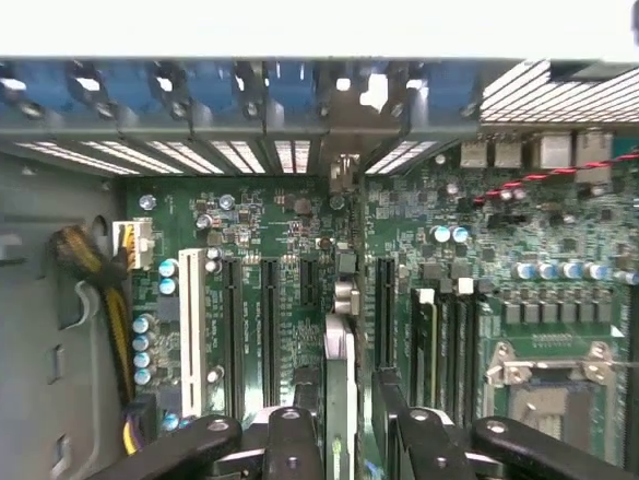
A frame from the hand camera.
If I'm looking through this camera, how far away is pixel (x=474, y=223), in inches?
About 9in
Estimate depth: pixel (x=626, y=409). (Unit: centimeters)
About 24cm
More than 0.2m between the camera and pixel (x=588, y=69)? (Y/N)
N
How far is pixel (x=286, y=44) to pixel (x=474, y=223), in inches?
About 7in
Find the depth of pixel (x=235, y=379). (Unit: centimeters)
About 23cm
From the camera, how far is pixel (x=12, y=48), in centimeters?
About 8cm
